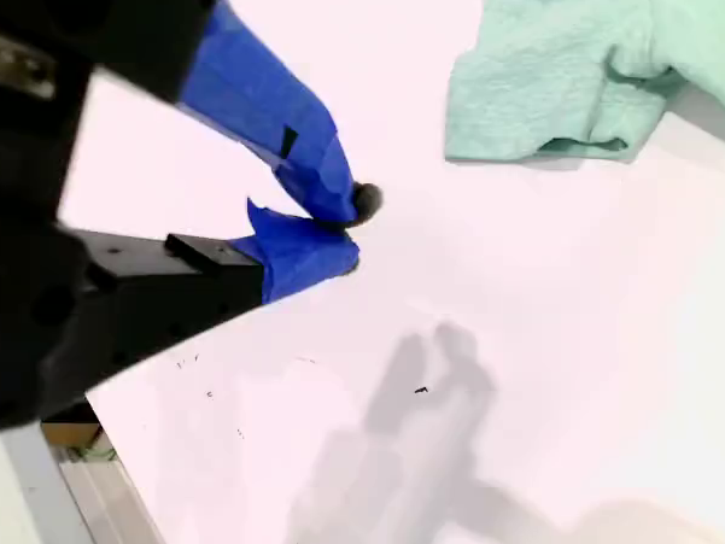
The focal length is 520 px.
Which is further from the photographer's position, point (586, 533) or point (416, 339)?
point (416, 339)

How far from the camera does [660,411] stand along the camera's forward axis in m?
0.14

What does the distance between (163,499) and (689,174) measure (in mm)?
274

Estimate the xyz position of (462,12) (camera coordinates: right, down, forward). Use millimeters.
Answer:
(45, -127, 230)

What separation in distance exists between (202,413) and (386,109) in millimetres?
189

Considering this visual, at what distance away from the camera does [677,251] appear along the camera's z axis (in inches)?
5.79

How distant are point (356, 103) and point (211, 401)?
0.589 ft

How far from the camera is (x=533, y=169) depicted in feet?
0.61

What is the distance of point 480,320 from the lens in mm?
182

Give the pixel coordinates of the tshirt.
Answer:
(585, 71)

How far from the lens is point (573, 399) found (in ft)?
0.51

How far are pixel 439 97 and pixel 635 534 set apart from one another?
0.19 meters

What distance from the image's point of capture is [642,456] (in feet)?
0.46

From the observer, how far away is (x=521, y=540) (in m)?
0.15

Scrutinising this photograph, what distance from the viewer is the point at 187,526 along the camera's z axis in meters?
0.25

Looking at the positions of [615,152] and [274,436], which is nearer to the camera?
[615,152]

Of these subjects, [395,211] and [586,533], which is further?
[395,211]

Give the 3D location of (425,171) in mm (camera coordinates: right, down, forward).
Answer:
(27, -47, 219)
